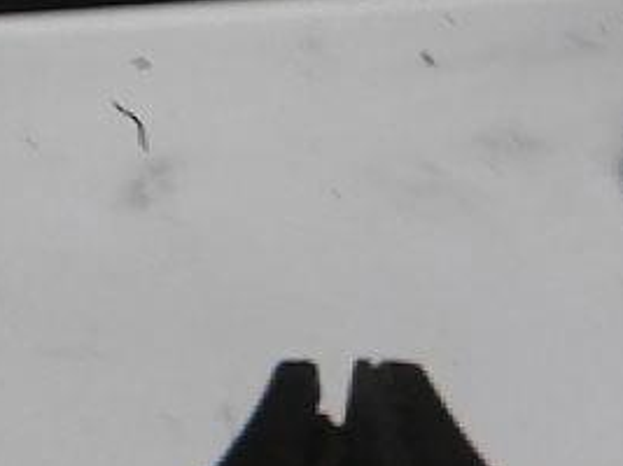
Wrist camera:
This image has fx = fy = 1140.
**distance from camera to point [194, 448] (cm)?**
43.3 centimeters

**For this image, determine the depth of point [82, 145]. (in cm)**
54.1 centimeters

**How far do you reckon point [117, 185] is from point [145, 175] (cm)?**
1.3 centimeters

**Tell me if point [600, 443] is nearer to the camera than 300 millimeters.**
No

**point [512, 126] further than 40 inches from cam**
No

